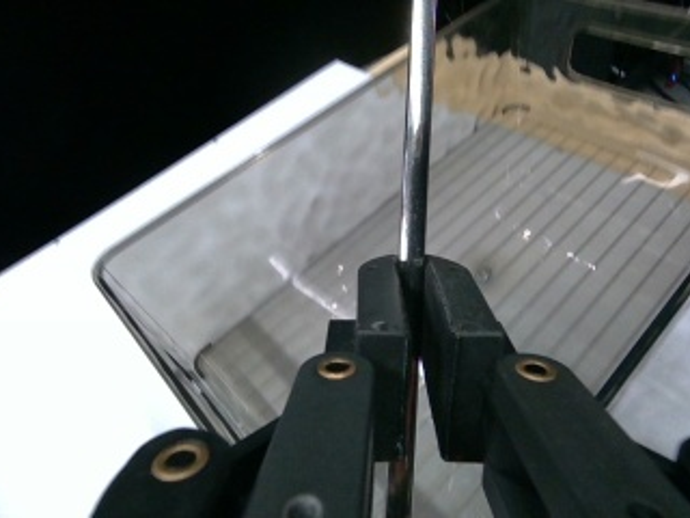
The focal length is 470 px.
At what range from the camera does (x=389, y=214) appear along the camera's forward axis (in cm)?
26.0

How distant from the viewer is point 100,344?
0.808 ft

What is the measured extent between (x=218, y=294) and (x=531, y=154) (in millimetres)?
191

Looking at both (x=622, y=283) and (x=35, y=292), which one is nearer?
(x=622, y=283)

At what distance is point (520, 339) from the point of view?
0.20 meters

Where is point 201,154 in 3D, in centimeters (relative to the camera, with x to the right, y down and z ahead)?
(-10.2, -7.5, 33.8)

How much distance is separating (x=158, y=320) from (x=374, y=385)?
0.524ft

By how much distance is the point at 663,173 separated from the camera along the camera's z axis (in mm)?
241

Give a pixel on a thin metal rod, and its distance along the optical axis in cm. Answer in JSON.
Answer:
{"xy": [419, 130], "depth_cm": 9.7}

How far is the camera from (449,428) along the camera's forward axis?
0.07 m

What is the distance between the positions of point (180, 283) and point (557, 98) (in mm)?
237

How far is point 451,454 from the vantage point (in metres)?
0.07

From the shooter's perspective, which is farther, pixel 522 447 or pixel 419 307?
pixel 419 307

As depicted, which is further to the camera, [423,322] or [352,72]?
[352,72]

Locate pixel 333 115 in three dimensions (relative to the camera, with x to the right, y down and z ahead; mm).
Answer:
(-5, -66, 215)

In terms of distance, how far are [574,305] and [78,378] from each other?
0.24m

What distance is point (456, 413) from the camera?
0.07 meters

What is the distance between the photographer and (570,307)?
0.673 feet
